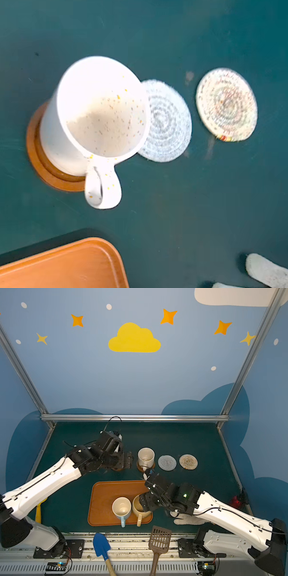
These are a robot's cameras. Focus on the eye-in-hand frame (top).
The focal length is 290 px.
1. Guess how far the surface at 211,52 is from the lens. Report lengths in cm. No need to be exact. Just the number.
49
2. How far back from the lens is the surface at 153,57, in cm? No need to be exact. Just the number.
43
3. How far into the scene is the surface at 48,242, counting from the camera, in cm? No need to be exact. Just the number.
30
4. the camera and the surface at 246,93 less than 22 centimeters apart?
No
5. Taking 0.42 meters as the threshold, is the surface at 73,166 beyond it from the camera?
No
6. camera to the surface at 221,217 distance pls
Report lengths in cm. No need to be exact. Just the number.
43
